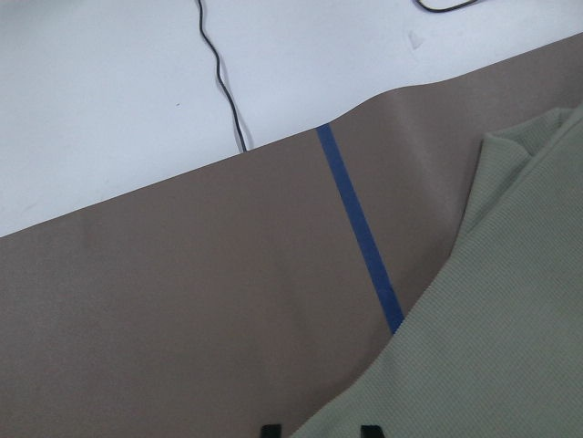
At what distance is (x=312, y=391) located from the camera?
0.25 m

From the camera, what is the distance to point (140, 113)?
1.626 ft

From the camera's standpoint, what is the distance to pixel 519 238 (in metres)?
0.26

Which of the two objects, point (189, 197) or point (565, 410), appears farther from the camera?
point (189, 197)

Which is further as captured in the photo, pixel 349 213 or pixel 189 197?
pixel 189 197

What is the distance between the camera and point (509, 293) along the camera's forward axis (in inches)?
9.63

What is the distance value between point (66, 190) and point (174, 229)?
0.23 m

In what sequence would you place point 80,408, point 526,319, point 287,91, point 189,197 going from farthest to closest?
point 287,91
point 189,197
point 80,408
point 526,319

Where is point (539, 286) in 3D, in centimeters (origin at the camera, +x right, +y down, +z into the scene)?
(14.2, 3.7, 24.3)

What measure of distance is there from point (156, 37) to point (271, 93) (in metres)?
0.19

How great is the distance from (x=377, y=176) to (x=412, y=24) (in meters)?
0.27

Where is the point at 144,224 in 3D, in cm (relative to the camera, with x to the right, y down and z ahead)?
(-10.9, 0.3, 31.3)

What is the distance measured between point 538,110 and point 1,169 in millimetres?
556

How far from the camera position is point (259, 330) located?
265 millimetres

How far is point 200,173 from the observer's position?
12.61 inches

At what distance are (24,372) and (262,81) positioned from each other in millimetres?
357

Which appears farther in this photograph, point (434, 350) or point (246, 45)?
point (246, 45)

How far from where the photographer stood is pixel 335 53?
0.47m

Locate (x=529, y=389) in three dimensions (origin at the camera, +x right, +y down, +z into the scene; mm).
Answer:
(126, 89, 224)

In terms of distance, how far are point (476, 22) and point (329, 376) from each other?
0.41 metres

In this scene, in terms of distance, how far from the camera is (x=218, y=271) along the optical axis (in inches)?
11.28

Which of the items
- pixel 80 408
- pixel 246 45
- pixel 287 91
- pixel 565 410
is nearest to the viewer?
pixel 565 410

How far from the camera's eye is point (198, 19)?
1.778ft
